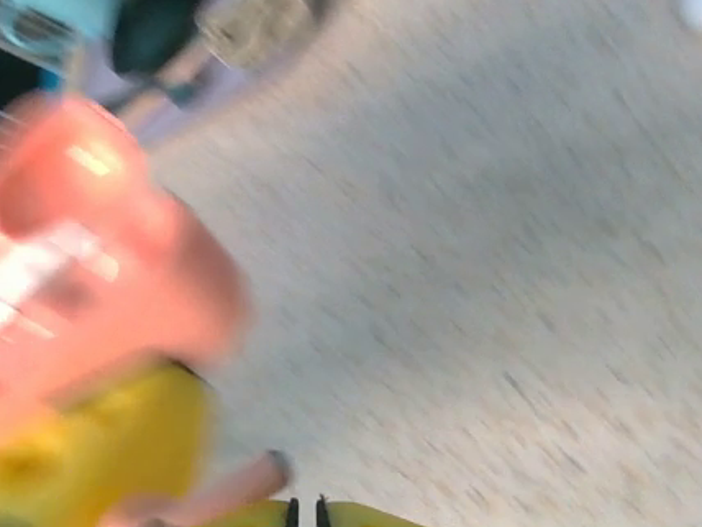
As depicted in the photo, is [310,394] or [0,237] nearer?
[0,237]

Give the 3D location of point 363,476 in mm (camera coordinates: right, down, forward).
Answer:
(5, 96, 286)

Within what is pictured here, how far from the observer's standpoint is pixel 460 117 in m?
0.307

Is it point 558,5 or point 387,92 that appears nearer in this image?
point 558,5

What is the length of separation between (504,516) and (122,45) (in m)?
0.492

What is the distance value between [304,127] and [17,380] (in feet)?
0.983

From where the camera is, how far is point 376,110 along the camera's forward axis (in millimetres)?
346

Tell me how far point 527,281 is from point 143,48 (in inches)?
15.68

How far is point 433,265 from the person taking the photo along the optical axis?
0.293 m

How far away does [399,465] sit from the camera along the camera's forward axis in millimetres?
276

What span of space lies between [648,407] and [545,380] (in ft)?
0.122

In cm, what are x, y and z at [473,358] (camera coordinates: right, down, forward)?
(5.0, 3.9, 26.7)

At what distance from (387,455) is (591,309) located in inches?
4.17

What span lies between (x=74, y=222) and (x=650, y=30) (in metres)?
0.232

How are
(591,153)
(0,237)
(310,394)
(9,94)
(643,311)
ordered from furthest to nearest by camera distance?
(9,94) → (310,394) → (591,153) → (643,311) → (0,237)

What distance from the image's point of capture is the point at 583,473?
22.6cm

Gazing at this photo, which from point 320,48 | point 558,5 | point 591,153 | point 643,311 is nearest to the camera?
point 643,311

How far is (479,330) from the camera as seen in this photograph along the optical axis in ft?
0.883

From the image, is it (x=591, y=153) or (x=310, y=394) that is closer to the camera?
(x=591, y=153)

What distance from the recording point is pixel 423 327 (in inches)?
11.32

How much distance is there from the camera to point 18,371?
10.2 centimetres

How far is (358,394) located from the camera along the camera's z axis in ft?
0.989

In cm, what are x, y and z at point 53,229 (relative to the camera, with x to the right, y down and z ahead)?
(-5.4, -0.6, 11.3)
